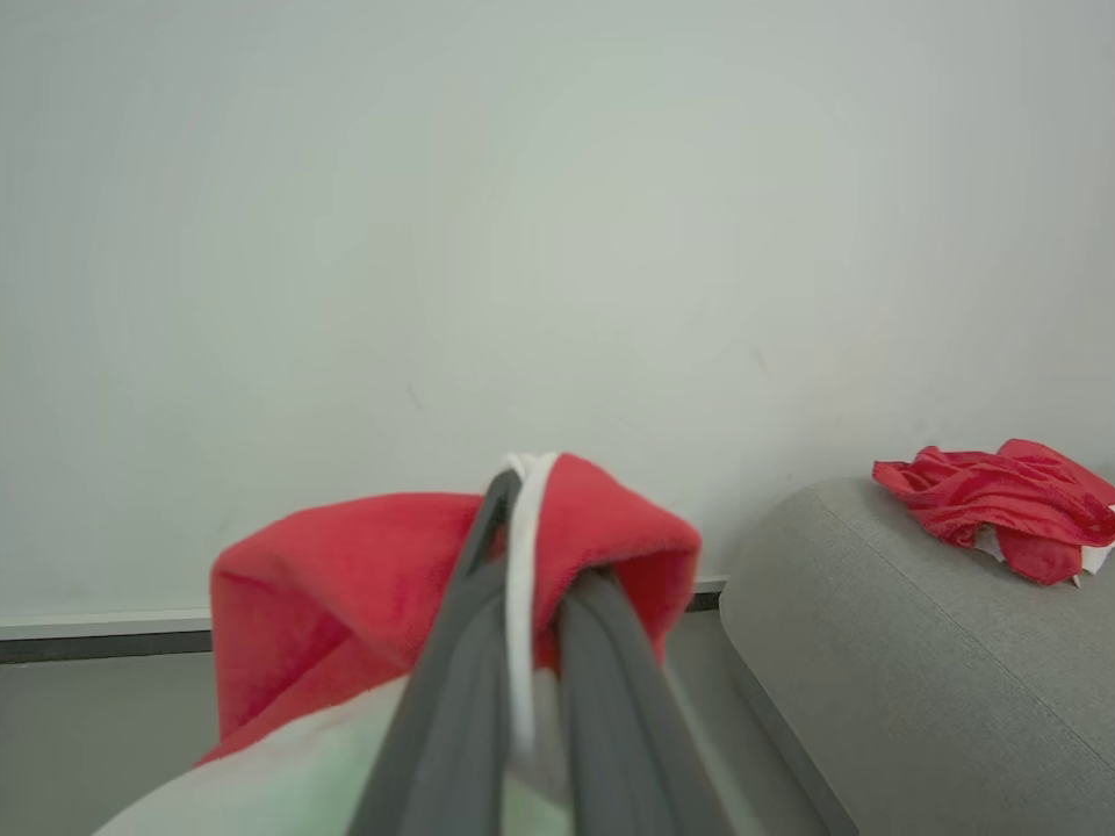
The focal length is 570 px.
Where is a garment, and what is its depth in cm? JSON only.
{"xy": [1014, 503], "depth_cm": 50.0}
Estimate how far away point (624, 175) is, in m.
0.567
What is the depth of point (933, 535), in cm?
56.4
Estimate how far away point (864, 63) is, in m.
0.566
